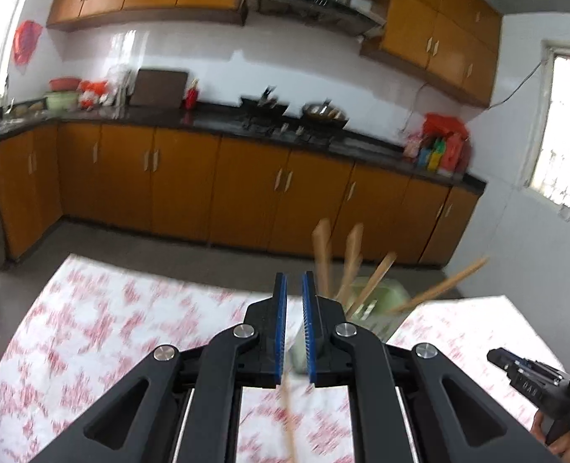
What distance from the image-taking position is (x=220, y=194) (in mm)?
1424

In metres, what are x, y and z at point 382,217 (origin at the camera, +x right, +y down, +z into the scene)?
(0.632, -0.088, 1.606)

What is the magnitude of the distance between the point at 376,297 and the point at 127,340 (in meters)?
0.372

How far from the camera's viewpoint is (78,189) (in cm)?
128.2

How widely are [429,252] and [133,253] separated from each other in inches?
82.48

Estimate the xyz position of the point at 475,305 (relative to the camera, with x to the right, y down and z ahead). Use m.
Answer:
(0.546, 0.224, 0.577)

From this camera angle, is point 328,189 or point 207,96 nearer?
point 328,189

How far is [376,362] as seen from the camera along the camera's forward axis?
6.5cm

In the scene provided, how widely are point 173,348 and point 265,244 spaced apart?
5.114 ft

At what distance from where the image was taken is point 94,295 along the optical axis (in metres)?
0.351

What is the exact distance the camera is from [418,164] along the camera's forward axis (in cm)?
180.1

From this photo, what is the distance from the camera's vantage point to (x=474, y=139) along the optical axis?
5.459 feet

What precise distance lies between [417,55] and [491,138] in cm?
91.3

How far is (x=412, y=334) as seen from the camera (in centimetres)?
45.3

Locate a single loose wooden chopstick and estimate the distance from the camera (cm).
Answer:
[291, 433], 25.4 cm

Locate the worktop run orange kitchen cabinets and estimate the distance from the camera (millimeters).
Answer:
(253, 177), 1392 millimeters

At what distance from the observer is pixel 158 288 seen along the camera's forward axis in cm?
41.4

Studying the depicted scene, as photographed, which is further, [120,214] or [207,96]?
[207,96]
